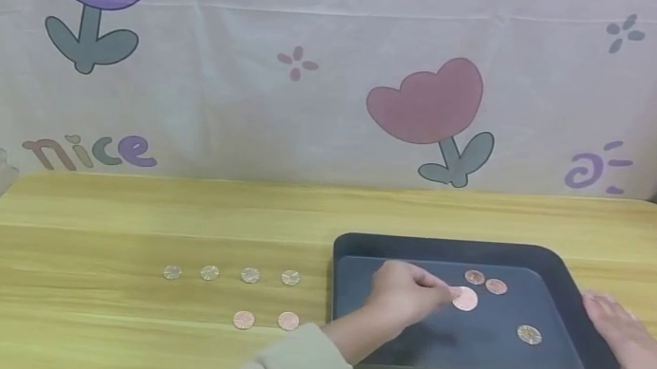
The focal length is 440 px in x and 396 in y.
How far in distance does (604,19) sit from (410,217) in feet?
1.120

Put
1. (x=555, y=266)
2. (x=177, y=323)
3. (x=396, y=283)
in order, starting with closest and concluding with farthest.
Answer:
(x=396, y=283) → (x=177, y=323) → (x=555, y=266)

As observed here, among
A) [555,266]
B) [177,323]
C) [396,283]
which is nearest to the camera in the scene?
[396,283]

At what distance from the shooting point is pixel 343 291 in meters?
0.533

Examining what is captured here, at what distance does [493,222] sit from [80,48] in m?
0.597

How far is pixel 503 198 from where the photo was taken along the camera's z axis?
69.5 centimetres

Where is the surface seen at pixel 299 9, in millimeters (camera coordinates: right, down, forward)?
(-32, -218, 489)

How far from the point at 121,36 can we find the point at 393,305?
46.3 cm

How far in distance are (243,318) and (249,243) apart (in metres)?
0.120

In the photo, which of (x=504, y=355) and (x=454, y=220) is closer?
(x=504, y=355)

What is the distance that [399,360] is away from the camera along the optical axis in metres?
0.462

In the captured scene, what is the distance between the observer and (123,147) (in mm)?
642

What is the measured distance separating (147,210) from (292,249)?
0.223 metres

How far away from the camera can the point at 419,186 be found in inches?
27.68

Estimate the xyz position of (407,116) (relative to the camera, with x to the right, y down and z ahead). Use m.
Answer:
(0.106, -0.102, 0.606)

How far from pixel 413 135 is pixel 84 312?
0.483m

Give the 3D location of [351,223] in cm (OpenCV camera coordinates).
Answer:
(3.1, 5.9, 60.8)

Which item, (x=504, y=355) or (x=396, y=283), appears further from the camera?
(x=504, y=355)

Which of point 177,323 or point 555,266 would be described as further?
point 555,266

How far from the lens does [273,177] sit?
684 millimetres

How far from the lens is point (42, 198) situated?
0.614 meters

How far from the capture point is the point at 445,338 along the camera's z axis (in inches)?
19.23

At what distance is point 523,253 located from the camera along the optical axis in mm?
585
